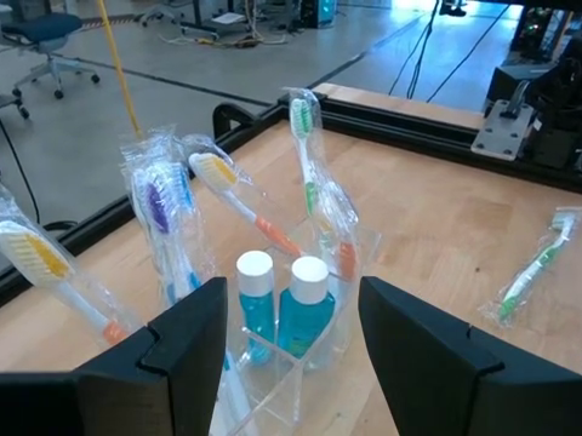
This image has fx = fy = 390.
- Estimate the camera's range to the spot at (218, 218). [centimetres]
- Its depth is about 42.8 centimetres.
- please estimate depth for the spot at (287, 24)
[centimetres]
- I'd estimate 423.1 centimetres.
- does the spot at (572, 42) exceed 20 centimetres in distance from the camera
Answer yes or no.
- yes
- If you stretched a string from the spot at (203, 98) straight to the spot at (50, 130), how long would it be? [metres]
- My estimate is 1.080 metres.
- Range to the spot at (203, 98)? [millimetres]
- 2897 millimetres, roughly.
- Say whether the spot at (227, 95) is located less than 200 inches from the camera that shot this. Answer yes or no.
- yes
